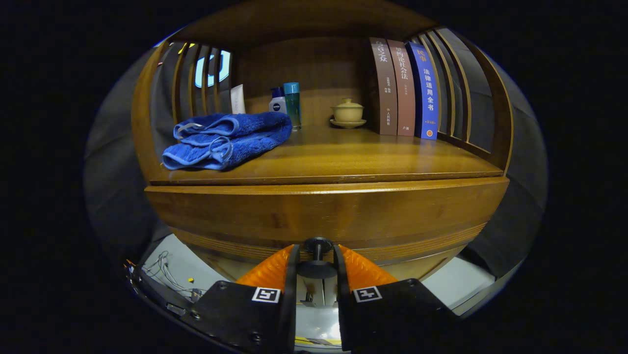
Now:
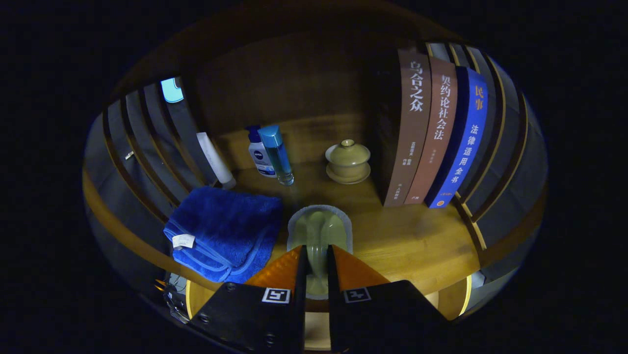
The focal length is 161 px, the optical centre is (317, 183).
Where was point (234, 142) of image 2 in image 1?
[257, 104]
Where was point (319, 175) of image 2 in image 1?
[323, 128]
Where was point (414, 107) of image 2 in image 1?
[382, 59]
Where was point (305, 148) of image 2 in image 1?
[316, 111]
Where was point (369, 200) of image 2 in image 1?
[368, 136]
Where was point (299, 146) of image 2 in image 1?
[310, 109]
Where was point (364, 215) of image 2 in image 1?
[363, 136]
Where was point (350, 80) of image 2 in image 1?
[349, 67]
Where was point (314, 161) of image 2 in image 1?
[319, 125]
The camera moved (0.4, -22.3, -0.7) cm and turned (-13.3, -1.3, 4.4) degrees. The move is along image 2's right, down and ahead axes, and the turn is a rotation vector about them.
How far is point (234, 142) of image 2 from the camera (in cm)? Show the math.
Match in image 1: (257, 104)
Lens distortion: too large to triangulate
Depth by eye ≈ 34.7 cm
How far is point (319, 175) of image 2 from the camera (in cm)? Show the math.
Match in image 1: (323, 128)
Lens distortion: too large to triangulate
Depth by eye ≈ 34.0 cm
